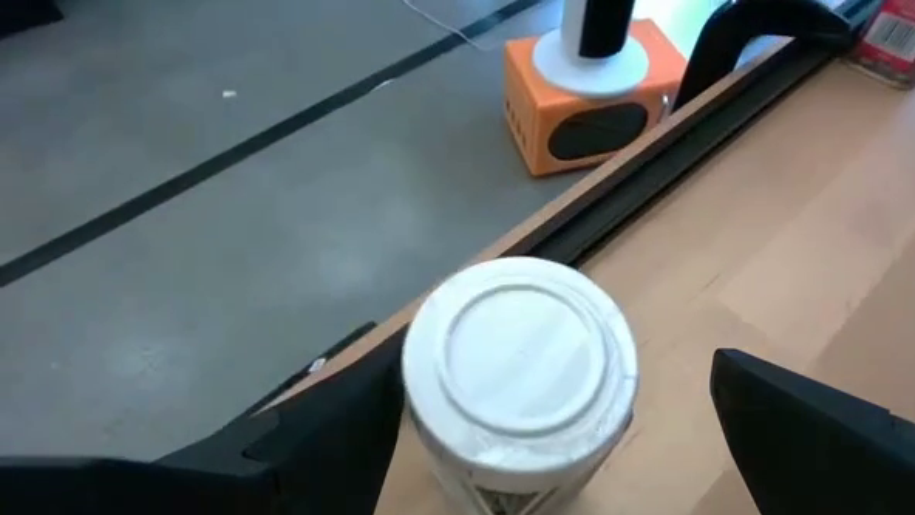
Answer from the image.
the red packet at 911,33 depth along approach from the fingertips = 225 mm
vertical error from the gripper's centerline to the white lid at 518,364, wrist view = 10 mm up
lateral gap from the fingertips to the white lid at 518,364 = 7 mm left
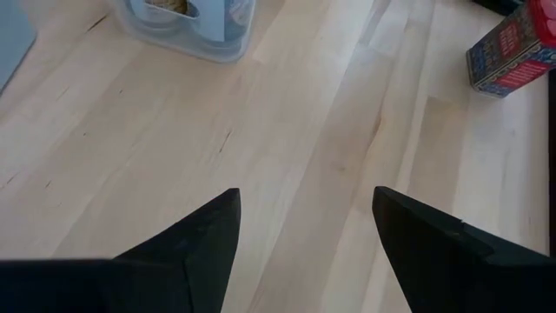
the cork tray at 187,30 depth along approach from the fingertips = 186 mm
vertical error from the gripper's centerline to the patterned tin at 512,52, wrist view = 54 mm up
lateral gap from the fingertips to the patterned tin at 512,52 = 226 mm right
